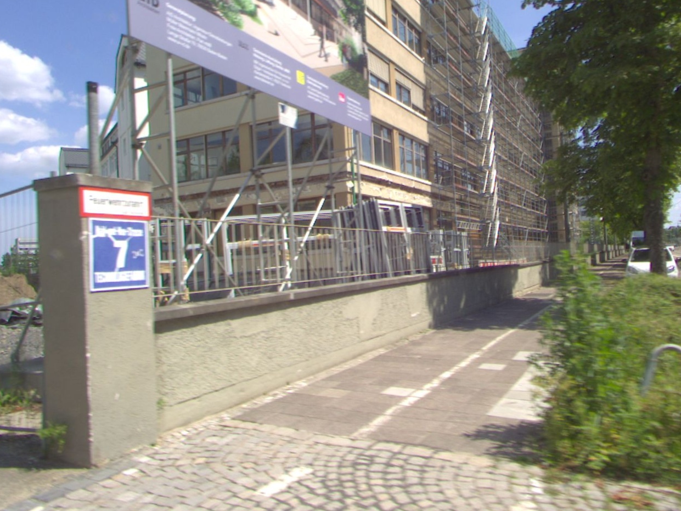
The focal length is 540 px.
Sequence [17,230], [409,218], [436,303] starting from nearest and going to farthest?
[17,230]
[436,303]
[409,218]

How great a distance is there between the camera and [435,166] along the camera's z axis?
4239 centimetres

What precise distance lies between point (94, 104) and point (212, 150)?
33.5 metres

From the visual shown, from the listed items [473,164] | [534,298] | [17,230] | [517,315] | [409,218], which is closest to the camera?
[17,230]

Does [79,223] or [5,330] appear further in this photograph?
[5,330]

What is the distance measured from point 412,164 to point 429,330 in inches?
1005

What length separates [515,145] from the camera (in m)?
53.6

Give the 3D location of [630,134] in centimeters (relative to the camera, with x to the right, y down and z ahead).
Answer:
(656, -263, 1162)

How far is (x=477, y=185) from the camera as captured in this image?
152 ft

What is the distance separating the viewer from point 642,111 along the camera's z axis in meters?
11.1

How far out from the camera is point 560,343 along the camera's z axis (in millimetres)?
7957

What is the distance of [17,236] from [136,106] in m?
1.99

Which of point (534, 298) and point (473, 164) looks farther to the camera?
point (473, 164)

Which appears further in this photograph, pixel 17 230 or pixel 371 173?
pixel 371 173

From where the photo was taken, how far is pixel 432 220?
36.2 meters

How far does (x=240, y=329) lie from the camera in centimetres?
533

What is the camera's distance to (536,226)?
61586 millimetres

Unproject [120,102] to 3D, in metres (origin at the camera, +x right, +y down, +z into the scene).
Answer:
(-2.34, -1.58, 5.94)

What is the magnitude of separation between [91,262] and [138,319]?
0.57 meters

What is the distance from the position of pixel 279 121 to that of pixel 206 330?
116 inches

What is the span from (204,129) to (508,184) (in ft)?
100

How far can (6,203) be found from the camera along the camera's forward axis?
4.62 meters

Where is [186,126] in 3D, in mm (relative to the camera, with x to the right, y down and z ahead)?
(-8690, -7057, 31265)
